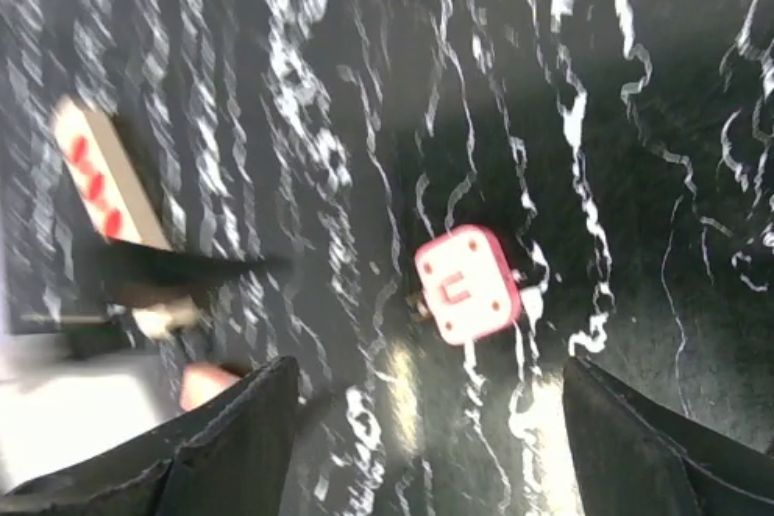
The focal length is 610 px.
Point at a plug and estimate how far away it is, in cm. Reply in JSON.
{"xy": [465, 284], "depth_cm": 38.3}
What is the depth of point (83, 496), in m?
0.069
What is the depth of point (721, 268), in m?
0.320
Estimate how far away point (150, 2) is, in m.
0.564
